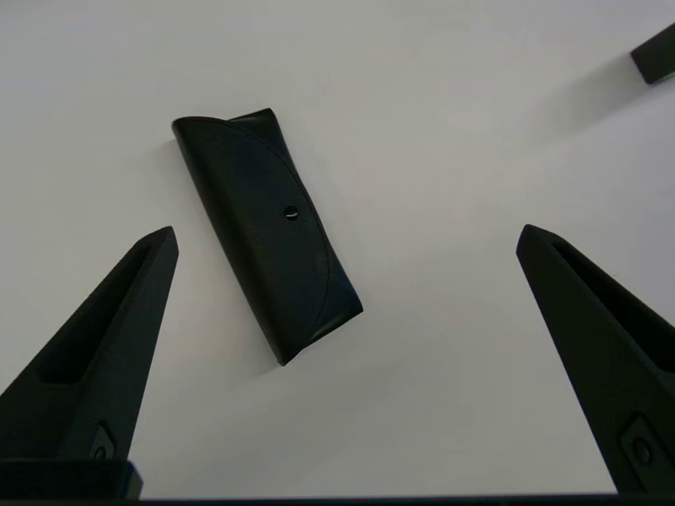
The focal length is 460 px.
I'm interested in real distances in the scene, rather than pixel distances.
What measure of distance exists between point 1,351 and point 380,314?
266 mm

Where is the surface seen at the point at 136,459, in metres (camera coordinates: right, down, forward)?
(-0.139, 0.143, 0.304)

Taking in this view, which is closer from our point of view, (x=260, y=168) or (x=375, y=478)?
(x=260, y=168)

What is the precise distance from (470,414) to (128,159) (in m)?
0.315

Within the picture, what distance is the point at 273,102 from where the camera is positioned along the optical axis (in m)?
0.342

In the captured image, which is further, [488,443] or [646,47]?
[646,47]

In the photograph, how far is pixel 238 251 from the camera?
296 mm

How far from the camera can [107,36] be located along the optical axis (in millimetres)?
328

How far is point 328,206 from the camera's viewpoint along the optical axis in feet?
1.119

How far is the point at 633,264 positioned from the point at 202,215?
13.48 inches

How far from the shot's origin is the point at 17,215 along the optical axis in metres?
0.307

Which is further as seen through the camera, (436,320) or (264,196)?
(436,320)

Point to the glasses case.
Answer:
[267, 232]

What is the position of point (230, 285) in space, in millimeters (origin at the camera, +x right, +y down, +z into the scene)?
(-78, 24, 325)

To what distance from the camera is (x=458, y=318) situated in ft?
1.142

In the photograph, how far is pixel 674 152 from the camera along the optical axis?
38.9cm

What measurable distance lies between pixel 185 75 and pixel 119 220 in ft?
0.387

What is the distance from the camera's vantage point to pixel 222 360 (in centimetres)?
31.9
